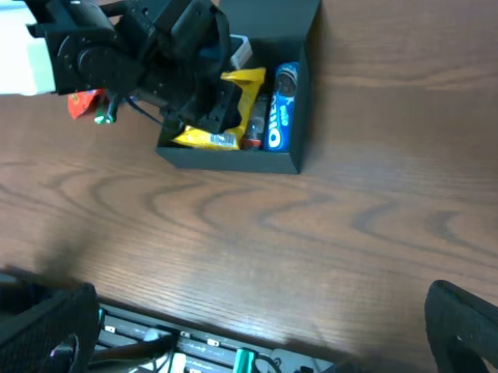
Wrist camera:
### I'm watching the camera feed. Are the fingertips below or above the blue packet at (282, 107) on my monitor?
below

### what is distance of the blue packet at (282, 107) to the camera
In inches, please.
18.8in

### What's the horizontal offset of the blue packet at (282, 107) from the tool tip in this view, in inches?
right 1.3in

